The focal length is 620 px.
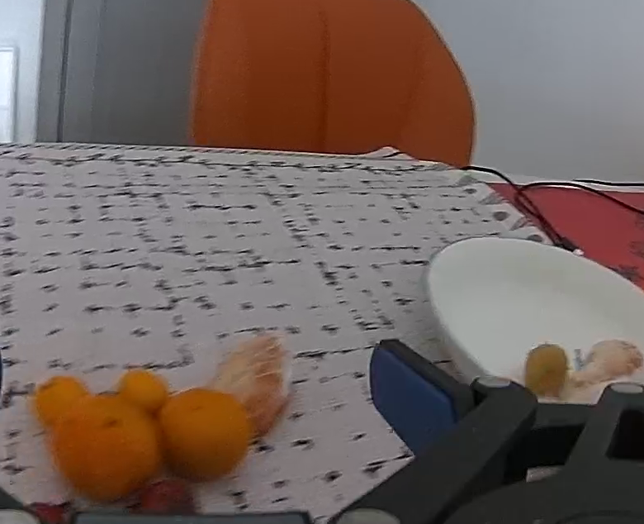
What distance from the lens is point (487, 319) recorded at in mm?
384

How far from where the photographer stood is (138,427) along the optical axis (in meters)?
0.215

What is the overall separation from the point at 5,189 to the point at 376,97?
0.623 m

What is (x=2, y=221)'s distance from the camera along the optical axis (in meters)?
0.362

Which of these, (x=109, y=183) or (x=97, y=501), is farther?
(x=109, y=183)

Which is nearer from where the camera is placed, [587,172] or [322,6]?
[322,6]

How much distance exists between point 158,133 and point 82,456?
1.634m

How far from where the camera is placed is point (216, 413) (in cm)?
23.6

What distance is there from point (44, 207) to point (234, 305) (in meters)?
0.157

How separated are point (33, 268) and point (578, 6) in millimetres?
1079

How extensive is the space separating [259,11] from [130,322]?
0.575 m

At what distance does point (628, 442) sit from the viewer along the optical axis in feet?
0.296

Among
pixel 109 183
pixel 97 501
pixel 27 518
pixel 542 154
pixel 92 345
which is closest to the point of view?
pixel 27 518

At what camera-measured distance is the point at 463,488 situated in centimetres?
7.4

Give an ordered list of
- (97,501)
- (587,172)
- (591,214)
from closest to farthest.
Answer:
(97,501) < (591,214) < (587,172)

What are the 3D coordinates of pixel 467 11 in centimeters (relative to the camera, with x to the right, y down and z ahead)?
(35.6, -55.8, 130.9)

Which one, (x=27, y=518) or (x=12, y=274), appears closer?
(x=27, y=518)

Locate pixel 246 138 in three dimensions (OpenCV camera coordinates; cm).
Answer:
(-9.2, -15.3, 75.1)

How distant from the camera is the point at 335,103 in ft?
2.892

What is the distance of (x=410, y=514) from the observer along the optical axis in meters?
0.068

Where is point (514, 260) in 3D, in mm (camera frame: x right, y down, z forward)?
(137, 1, 422)

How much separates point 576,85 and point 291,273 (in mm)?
912

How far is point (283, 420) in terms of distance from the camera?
284 millimetres
